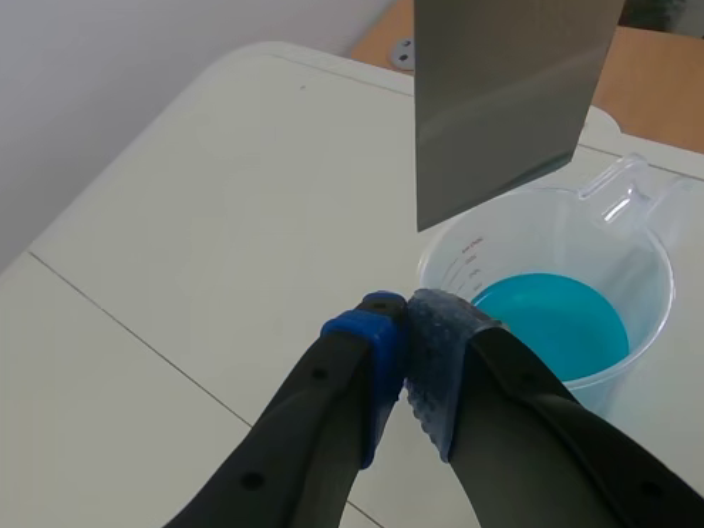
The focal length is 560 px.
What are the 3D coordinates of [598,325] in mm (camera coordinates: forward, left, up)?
(260, -116, -29)

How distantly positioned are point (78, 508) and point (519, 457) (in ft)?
1.08

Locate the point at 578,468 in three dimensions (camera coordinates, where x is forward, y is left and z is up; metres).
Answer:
(0.059, -0.025, -0.022)

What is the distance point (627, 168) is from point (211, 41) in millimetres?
580

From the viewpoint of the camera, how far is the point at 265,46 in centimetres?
53.6

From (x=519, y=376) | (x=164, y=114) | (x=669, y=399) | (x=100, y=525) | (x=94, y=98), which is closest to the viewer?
(x=519, y=376)

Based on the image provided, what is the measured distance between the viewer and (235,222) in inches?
16.28

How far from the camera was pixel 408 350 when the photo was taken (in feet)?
0.35

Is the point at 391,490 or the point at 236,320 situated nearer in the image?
the point at 391,490

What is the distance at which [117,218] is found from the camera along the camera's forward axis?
45.3cm

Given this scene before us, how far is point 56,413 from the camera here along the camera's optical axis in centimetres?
36.2

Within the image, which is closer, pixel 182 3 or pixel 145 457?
pixel 145 457

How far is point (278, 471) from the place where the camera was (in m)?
0.06

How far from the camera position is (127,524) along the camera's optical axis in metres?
0.30

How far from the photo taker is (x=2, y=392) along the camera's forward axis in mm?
385

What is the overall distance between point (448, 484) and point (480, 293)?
0.316ft

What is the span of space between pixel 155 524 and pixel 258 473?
285 millimetres

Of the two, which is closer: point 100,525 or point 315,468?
point 315,468

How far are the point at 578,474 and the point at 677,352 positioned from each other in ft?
0.83

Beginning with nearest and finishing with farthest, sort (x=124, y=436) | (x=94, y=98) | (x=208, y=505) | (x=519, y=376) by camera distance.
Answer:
(x=208, y=505), (x=519, y=376), (x=124, y=436), (x=94, y=98)

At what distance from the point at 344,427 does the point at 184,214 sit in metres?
0.38

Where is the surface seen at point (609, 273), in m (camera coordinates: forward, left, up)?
(0.254, -0.118, -0.005)

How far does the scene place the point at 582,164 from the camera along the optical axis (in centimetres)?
35.7
